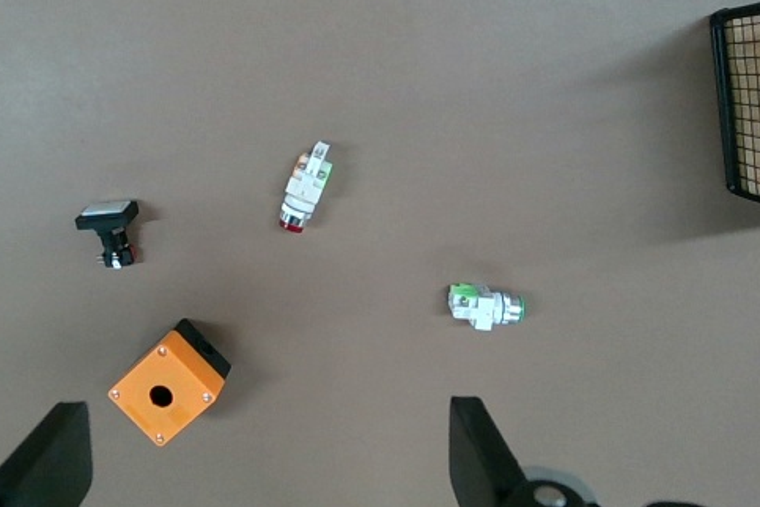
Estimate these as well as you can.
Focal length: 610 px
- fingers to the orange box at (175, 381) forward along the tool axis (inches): 14.8
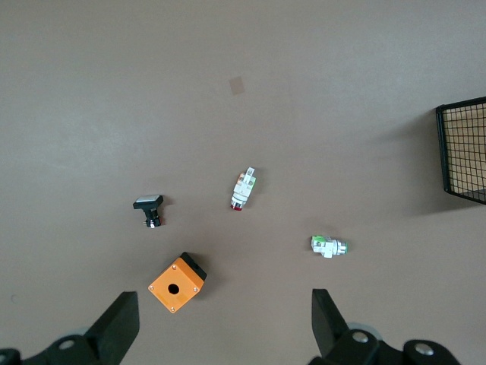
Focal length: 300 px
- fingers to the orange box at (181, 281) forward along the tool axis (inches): 14.9
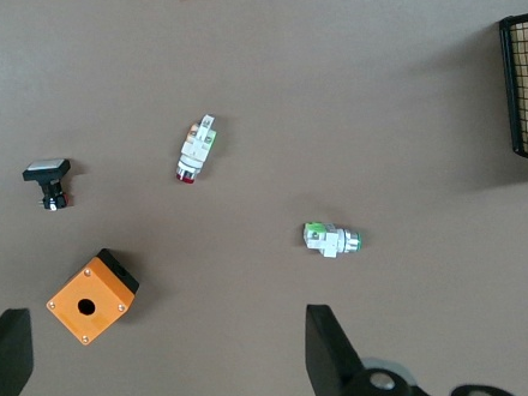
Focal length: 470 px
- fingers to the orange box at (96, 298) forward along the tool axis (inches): 14.9
